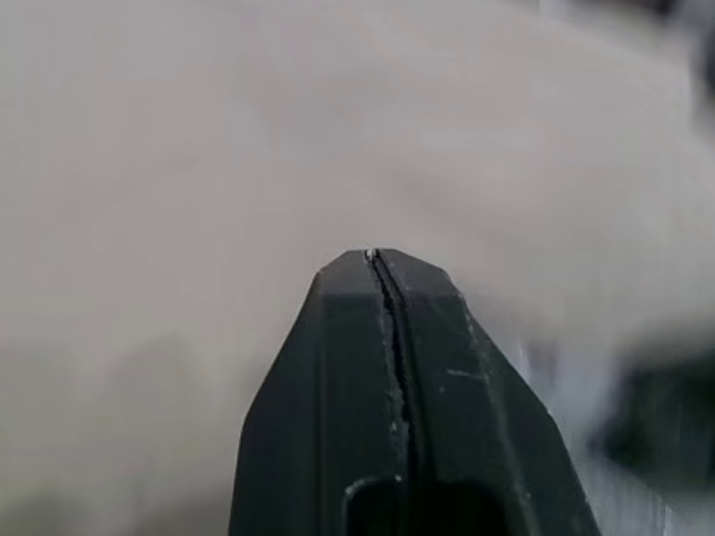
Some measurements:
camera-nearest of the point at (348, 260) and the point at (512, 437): The point at (512, 437)
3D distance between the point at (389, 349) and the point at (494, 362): 1.1cm
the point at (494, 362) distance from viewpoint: 7.1cm
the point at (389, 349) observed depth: 7.1cm
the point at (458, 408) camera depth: 6.6cm
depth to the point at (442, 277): 8.5cm
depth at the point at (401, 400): 6.7cm
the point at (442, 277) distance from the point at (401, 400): 2.3cm
